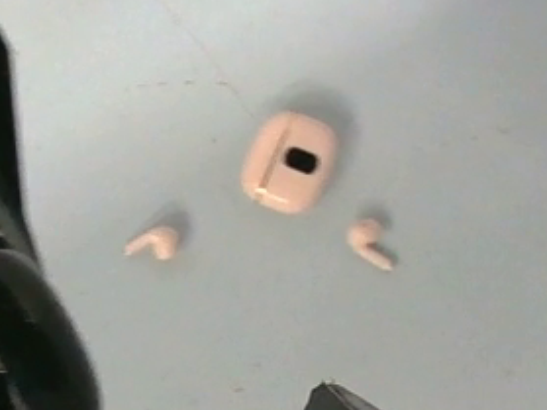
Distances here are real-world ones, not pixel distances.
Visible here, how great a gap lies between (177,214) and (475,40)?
0.632 ft

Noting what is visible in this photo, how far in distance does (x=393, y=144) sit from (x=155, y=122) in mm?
135

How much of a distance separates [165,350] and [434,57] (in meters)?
0.22

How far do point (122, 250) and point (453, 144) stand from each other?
19.3 centimetres

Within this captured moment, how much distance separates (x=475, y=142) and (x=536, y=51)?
6.1 centimetres

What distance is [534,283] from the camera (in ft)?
1.58

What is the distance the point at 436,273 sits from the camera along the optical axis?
1.579 feet

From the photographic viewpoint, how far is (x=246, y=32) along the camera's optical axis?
51.4cm

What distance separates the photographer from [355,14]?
517mm

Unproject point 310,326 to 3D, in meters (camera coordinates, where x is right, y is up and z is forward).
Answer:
(0.019, -0.067, 0.472)

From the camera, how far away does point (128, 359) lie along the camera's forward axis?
465mm

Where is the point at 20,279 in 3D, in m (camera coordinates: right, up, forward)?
(-0.052, -0.015, 0.168)

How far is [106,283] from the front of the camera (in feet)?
1.56

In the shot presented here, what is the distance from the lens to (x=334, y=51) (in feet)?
1.68

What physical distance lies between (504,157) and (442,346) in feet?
0.36

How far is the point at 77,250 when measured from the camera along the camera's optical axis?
18.90 inches

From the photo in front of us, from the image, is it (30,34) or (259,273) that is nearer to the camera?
(259,273)

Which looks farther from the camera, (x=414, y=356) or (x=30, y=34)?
(x=30, y=34)

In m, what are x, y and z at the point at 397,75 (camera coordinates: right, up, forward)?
(0.066, 0.071, 0.509)

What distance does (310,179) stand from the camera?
47.2cm
